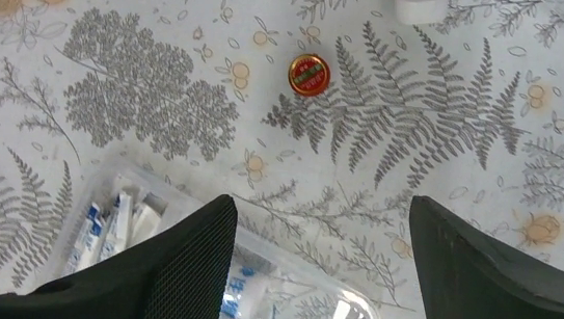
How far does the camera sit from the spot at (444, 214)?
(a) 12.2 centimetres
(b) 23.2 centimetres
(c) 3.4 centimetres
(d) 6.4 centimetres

(a) 12.2 centimetres

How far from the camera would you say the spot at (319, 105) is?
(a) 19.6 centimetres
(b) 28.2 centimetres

(b) 28.2 centimetres

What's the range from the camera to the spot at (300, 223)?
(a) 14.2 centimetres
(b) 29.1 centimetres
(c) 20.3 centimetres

(b) 29.1 centimetres

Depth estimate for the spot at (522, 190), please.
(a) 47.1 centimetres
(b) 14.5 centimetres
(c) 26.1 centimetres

(c) 26.1 centimetres

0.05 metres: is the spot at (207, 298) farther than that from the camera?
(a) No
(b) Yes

(b) Yes

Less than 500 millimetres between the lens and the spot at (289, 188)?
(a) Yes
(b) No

(a) Yes

